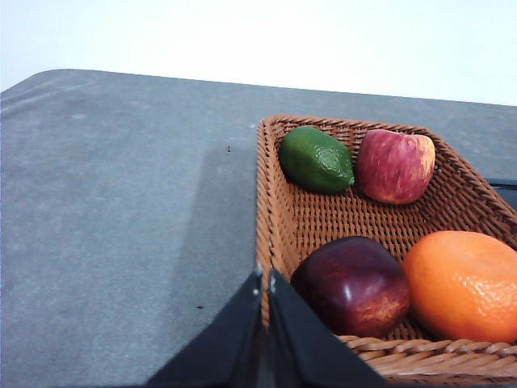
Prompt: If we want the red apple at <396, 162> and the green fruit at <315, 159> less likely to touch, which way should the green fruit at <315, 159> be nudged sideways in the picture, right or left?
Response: left

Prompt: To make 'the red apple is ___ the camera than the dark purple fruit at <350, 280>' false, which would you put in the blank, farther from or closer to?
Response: closer to

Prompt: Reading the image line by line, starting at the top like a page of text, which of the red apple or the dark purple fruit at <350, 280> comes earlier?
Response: the red apple

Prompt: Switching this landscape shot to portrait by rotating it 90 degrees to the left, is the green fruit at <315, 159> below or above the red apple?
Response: below

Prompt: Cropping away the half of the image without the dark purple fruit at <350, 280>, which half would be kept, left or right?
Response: right

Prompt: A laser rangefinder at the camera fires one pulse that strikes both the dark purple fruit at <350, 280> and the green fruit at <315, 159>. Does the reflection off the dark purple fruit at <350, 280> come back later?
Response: no

